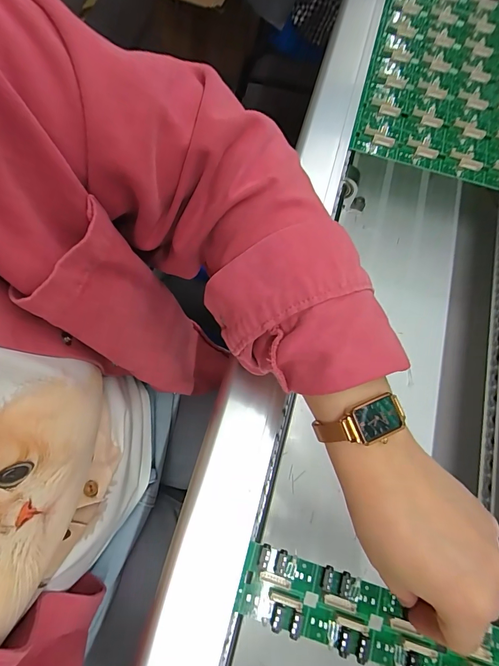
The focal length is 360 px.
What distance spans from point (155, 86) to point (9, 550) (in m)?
0.247

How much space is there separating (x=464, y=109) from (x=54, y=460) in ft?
1.625

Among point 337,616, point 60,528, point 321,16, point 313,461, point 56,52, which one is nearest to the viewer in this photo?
point 56,52

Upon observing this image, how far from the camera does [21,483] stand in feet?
0.598

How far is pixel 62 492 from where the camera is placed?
203mm

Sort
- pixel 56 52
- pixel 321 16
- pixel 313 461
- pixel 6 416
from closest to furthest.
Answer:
pixel 56 52
pixel 6 416
pixel 313 461
pixel 321 16

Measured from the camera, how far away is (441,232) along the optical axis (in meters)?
0.471

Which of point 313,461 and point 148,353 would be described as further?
point 313,461

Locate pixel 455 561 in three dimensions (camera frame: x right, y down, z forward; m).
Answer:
(0.095, 0.106, 0.171)

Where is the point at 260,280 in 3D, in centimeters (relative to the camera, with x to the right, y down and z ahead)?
(0.5, -2.8, 19.2)

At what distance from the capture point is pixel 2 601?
179 millimetres

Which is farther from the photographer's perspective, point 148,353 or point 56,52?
point 148,353

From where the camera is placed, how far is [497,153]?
0.373m

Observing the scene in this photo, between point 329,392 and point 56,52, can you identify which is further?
point 329,392

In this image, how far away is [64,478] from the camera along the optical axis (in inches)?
7.90

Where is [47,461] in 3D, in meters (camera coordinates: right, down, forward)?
(-0.110, 0.070, 0.187)

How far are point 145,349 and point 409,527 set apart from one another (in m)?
0.193

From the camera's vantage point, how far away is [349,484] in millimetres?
192

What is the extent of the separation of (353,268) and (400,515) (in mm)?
128

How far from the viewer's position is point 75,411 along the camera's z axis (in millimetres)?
208

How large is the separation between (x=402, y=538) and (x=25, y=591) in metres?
0.204

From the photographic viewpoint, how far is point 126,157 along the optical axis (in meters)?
0.161
